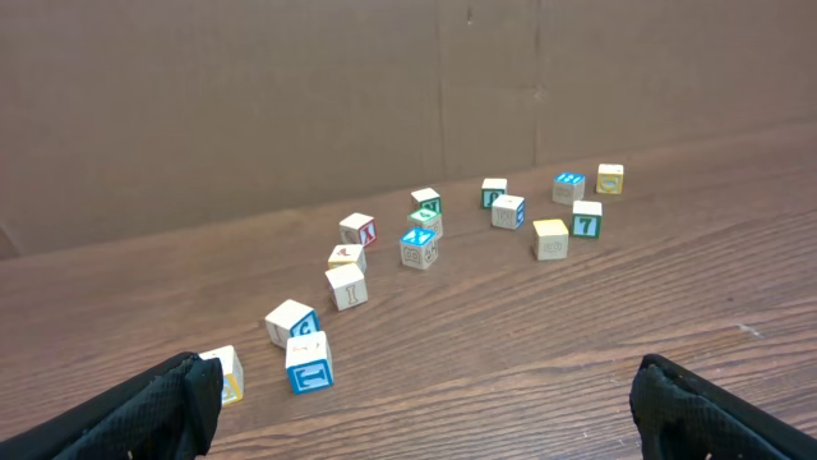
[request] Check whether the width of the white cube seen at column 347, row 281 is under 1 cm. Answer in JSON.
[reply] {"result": false}
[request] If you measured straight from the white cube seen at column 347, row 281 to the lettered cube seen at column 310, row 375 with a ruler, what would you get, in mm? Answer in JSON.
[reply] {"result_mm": 100}
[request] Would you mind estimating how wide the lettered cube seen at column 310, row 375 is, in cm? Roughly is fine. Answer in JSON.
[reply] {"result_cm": 3}
